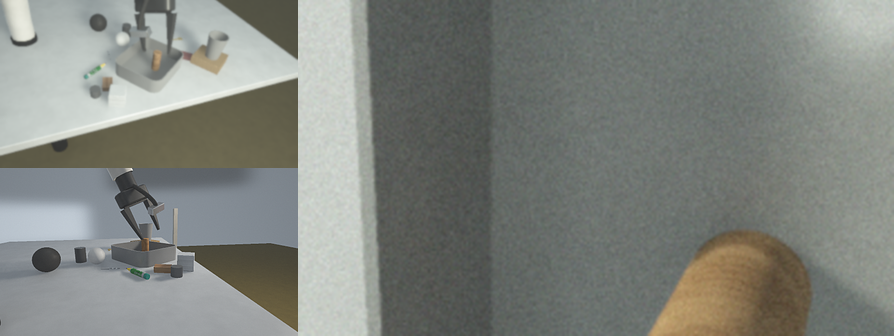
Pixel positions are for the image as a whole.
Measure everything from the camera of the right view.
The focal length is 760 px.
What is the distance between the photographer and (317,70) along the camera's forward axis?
0.21 m

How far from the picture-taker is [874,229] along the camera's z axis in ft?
0.55

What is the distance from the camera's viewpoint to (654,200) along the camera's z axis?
182mm

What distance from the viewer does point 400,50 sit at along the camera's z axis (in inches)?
5.86

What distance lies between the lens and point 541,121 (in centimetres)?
18.6

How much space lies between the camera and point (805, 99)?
0.535ft
